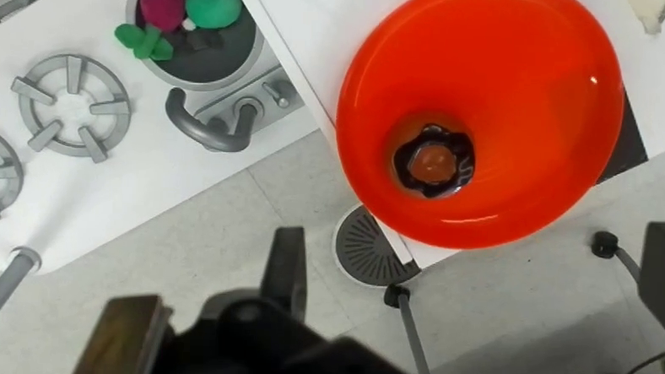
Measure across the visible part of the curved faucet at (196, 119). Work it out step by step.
True span: about 10.0 cm
Edge pixels: (166, 113), (251, 132)
Apparent span = sqrt((251 - 166)^2 + (132 - 113)^2) = 87 px
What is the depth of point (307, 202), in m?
1.337
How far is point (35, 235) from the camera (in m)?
0.835
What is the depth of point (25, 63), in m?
0.743
